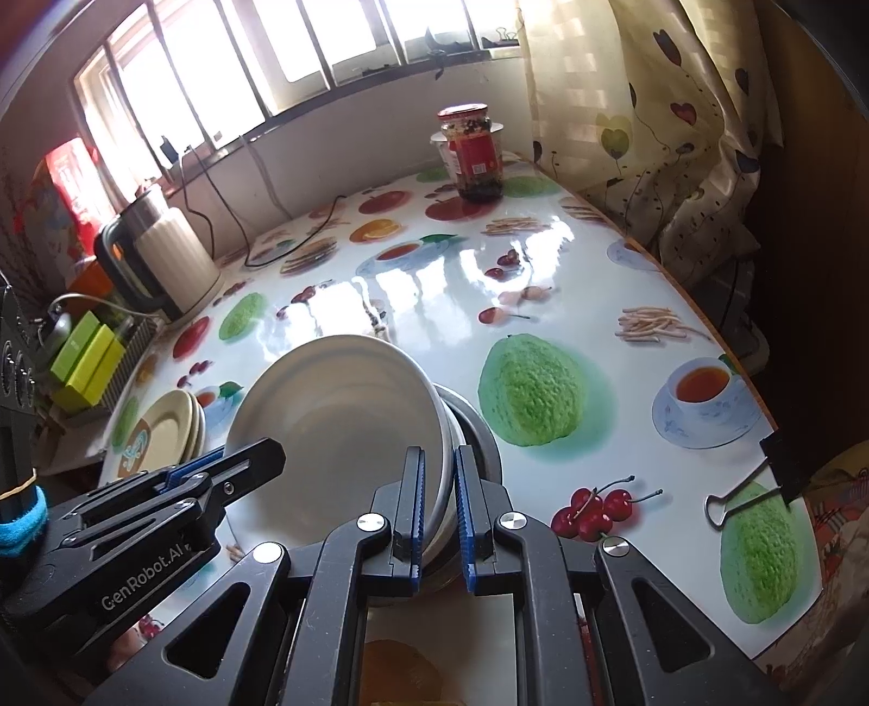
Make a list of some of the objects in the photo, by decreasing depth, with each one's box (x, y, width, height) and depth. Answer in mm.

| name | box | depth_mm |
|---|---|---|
| glass jar | [438, 104, 65, 98] | 371 |
| beige plate | [118, 389, 76, 88] | 261 |

